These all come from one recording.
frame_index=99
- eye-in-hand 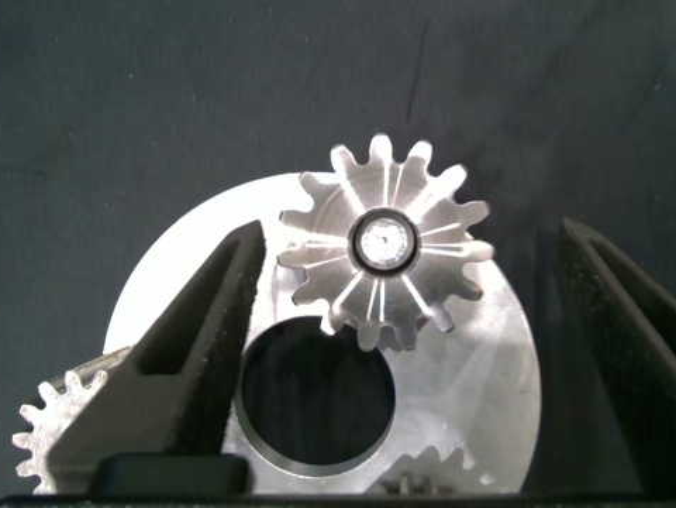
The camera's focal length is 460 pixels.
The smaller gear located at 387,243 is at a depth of 105 mm.
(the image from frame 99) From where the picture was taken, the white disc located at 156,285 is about 144 mm away.
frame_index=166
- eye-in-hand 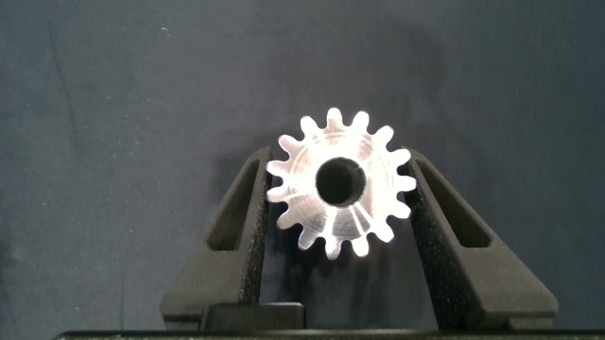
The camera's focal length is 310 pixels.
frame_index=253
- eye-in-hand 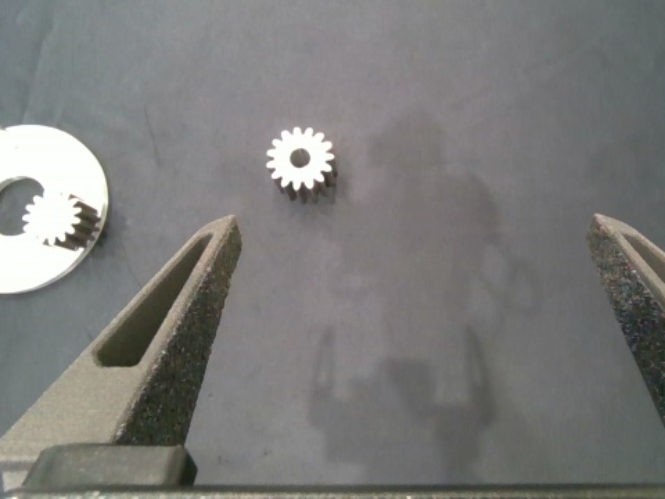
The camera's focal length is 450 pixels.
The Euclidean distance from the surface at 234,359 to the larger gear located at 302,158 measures 161 mm.
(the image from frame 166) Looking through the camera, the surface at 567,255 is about 161 mm away.
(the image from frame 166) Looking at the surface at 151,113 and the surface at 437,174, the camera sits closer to the surface at 437,174.
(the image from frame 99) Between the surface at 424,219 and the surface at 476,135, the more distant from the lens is the surface at 476,135.
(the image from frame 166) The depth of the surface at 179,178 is 143 mm.
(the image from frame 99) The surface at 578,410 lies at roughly 138 mm from the camera.
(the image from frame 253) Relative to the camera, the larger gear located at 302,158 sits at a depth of 352 mm.
